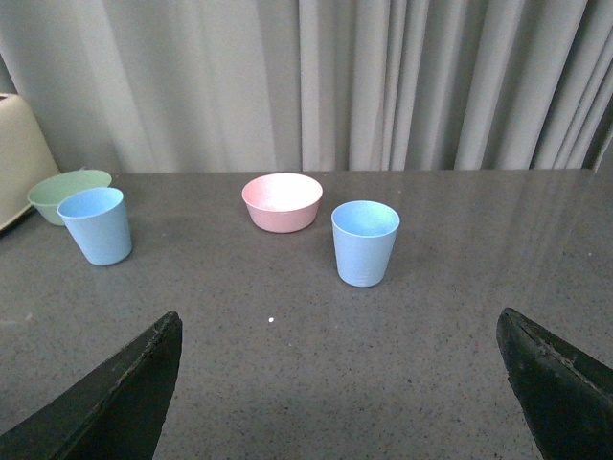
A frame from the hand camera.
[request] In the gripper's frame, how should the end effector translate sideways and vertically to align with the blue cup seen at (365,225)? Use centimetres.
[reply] 6.3 right and 15.8 down
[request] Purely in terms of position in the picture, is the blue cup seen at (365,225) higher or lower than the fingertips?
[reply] higher
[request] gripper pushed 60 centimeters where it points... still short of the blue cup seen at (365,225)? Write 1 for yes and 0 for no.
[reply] 0
